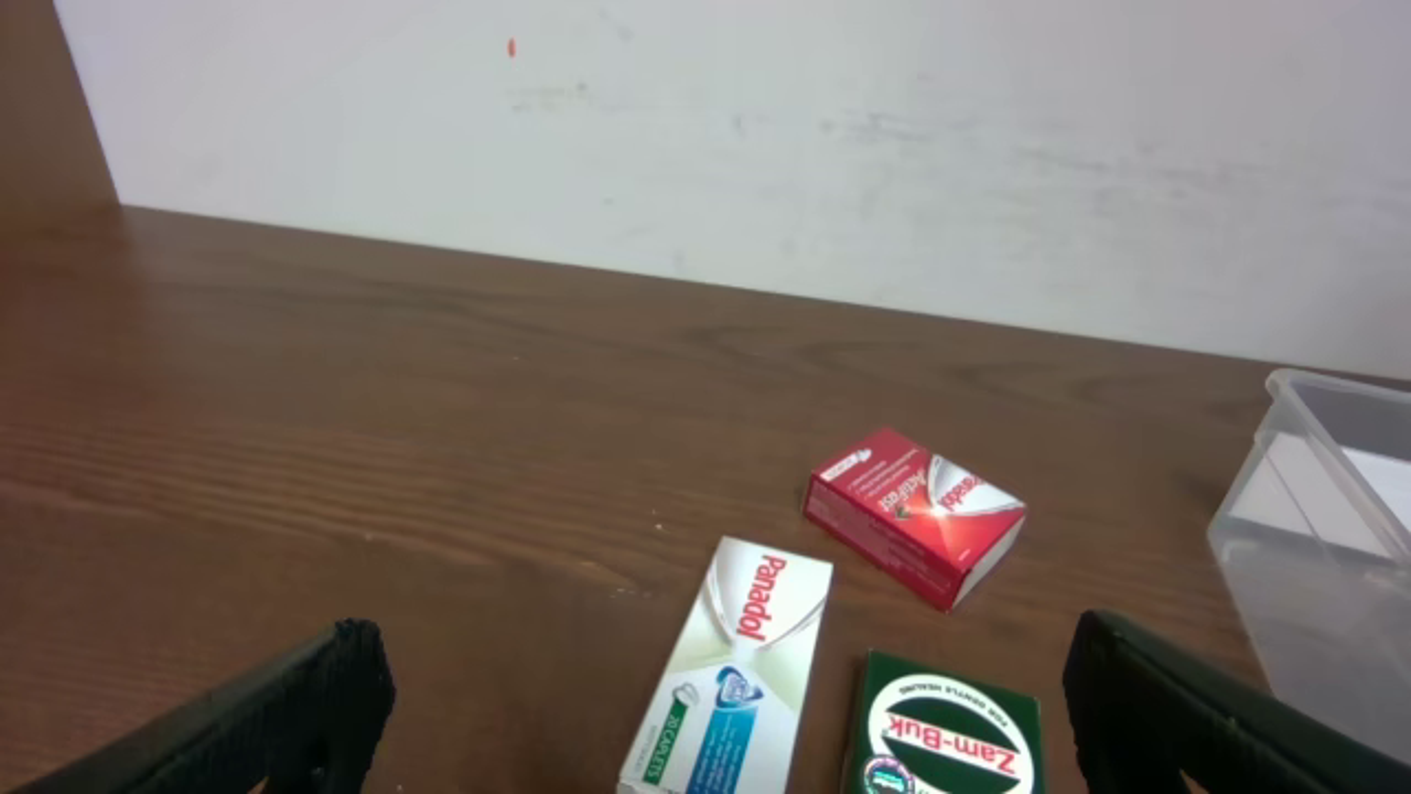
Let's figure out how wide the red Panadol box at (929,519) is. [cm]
8.8 centimetres
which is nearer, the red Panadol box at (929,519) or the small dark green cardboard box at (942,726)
The small dark green cardboard box
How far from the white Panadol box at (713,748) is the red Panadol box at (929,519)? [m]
0.157 metres
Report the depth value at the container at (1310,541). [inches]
11.8 inches
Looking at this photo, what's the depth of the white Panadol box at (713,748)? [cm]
23.1 centimetres
